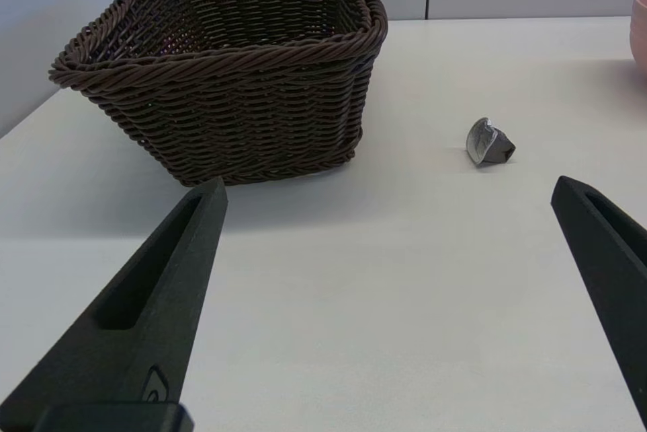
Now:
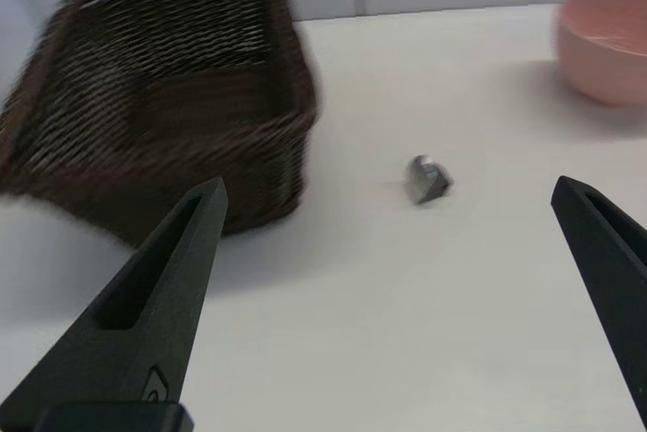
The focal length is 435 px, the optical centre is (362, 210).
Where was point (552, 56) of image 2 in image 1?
[624, 57]
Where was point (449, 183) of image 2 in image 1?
[512, 148]
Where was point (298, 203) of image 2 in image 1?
[351, 154]
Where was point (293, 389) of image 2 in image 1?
[330, 319]
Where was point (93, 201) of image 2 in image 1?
[151, 105]
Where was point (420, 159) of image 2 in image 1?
[483, 120]
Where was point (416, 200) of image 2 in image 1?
[475, 163]
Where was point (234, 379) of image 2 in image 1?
[266, 303]
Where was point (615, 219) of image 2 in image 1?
on the gripper
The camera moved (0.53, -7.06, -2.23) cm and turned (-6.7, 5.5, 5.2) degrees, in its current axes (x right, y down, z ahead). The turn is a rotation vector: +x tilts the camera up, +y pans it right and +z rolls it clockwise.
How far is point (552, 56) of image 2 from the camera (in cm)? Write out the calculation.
Same point in image 1: (624, 57)
Lens distortion: small
Corrected for the turn = (624, 57) rotated by (6.7, -5.5, -5.2) degrees = (565, -15)
Disparity in y = -15 - 56 = -71 px
Pixels from centre = -15 - 210 = -225 px
Depth = (focal length * move down - pixels from centre * move ahead) / disparity = (435 * (-7.06) - (-225) * (-2.23)) / (-71) = (-3071.1 - 501.75) / (-71) = -3572.85 / (-71) = 50.3 cm
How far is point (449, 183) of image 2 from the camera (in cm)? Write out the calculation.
Same point in image 1: (512, 148)
Lens distortion: small
Corrected for the turn = (512, 148) rotated by (6.7, -5.5, -5.2) degrees = (461, 86)
Disparity in y = 86 - 183 = -97 px
Pixels from centre = 86 - 210 = -124 px
Depth = (focal length * move down - pixels from centre * move ahead) / disparity = (435 * (-7.06) - (-124) * (-2.23)) / (-97) = (-3071.1 - 276.52) / (-97) = -3347.62 / (-97) = 34.5 cm
